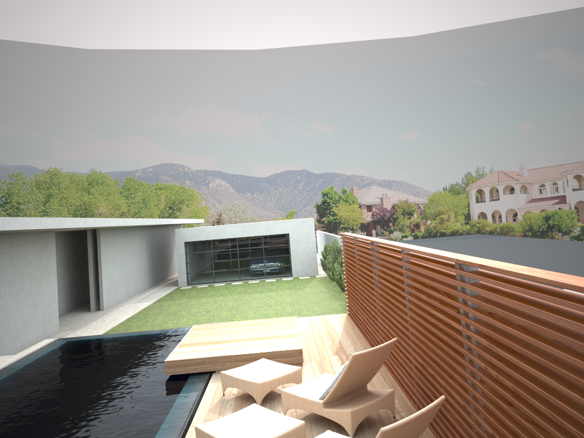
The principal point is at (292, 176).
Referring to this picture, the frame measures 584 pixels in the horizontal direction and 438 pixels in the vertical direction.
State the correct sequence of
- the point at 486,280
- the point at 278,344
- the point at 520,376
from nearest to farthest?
the point at 520,376
the point at 486,280
the point at 278,344

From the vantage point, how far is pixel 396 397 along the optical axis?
18.9 feet

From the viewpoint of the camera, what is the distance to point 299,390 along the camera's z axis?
5.46 m

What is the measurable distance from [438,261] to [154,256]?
2360cm

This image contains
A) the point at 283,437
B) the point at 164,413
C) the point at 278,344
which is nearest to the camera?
the point at 283,437

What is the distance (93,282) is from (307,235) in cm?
1018

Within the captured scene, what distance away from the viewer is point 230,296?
1957cm

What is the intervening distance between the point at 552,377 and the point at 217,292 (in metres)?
19.5

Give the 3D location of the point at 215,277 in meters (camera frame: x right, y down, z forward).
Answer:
(-3.71, 4.91, 24.55)

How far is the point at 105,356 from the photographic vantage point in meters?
8.88

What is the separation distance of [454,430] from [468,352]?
37.1 inches

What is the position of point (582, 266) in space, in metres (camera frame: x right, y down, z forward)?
(13.56, 4.20, 23.52)

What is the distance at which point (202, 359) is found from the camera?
7.28 metres

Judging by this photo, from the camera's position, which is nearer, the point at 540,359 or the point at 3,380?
the point at 540,359

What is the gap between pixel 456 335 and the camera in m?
3.89

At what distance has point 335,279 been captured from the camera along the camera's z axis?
19969 millimetres

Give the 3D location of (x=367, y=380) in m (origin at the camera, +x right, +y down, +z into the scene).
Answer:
(0.80, 2.14, 5.30)

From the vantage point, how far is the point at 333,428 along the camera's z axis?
5.09 m

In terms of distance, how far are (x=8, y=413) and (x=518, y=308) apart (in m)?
6.31

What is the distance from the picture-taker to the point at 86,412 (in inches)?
241

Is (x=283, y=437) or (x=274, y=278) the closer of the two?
(x=283, y=437)

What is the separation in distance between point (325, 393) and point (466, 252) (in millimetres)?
32498

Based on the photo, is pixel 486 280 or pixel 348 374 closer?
pixel 486 280
